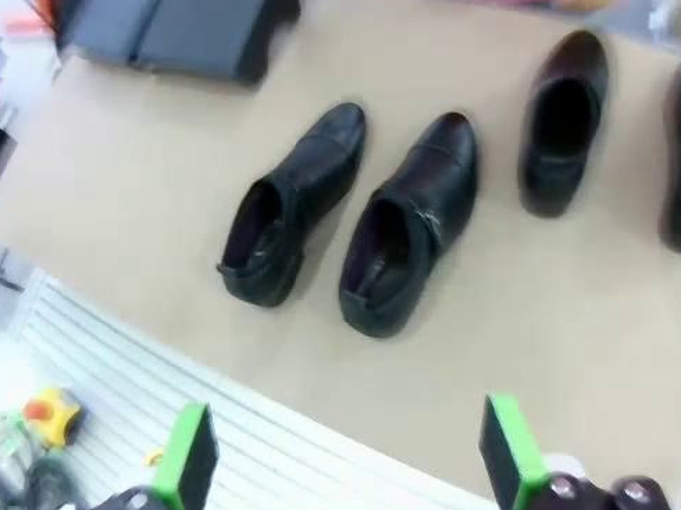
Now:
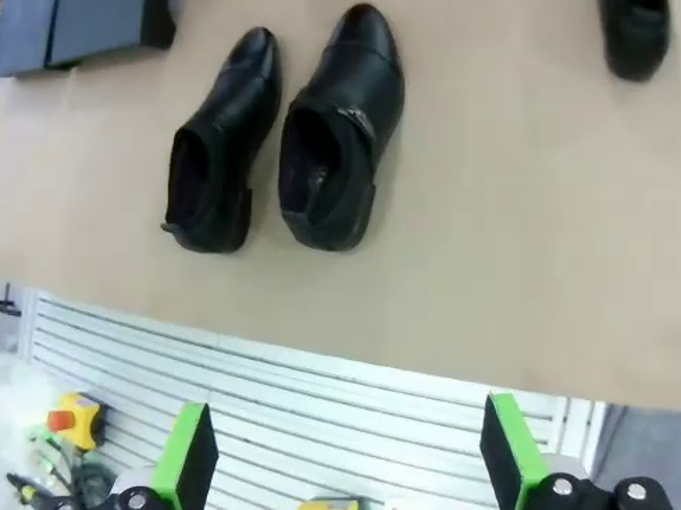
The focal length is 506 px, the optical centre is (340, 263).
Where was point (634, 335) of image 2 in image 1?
[622, 479]
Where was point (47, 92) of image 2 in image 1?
[121, 87]
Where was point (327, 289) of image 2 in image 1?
[353, 370]
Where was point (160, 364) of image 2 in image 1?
[154, 387]
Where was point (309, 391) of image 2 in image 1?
[297, 455]
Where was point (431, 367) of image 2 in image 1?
[433, 467]
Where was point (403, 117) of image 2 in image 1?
[467, 230]
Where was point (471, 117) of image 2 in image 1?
[529, 248]
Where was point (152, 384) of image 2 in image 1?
[139, 403]
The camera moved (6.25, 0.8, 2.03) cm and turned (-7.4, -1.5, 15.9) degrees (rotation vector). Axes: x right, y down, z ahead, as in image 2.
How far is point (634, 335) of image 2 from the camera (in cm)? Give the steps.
In image 1: (622, 479)
Lens distortion: too large to triangulate
Depth by eye: about 40.2 cm
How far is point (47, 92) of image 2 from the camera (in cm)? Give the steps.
In image 1: (121, 87)
Lens distortion: too large to triangulate
Depth by eye: about 75.6 cm
